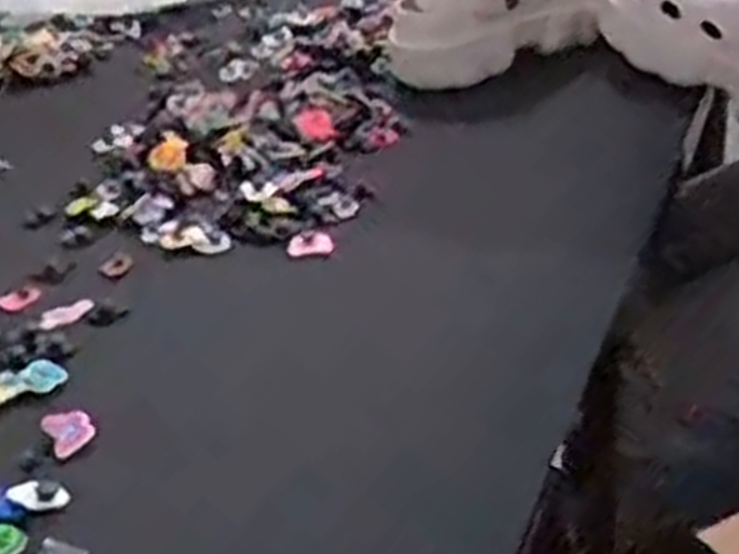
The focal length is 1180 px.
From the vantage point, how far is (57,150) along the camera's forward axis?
101.7 cm

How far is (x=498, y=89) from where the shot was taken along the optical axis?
1.128 meters

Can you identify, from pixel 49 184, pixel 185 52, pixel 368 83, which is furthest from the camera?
pixel 185 52

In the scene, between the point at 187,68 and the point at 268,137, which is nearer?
the point at 268,137

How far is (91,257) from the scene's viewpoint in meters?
0.833

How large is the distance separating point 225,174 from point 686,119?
43.9 centimetres

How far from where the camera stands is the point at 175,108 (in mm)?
1048

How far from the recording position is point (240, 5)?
1.329m

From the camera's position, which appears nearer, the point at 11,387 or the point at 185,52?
the point at 11,387

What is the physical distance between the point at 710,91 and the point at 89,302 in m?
0.574

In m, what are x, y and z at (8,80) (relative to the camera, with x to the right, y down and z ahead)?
(-0.348, -0.189, 1.165)

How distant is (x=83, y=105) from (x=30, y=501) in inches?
23.18

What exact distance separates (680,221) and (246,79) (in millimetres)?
463

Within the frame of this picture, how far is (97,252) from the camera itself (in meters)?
0.836

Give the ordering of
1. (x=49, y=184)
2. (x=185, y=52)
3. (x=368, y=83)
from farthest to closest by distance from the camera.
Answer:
(x=185, y=52) > (x=368, y=83) > (x=49, y=184)

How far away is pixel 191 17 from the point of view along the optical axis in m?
1.311

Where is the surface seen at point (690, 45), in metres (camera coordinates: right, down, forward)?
(0.280, -0.202, 1.025)

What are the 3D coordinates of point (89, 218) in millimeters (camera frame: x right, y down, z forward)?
(-205, -43, 878)

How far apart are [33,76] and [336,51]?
0.295 metres

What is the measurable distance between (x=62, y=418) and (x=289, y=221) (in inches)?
10.23

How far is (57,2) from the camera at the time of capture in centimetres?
137.9

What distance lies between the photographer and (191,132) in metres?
0.986

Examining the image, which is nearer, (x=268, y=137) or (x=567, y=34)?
(x=268, y=137)
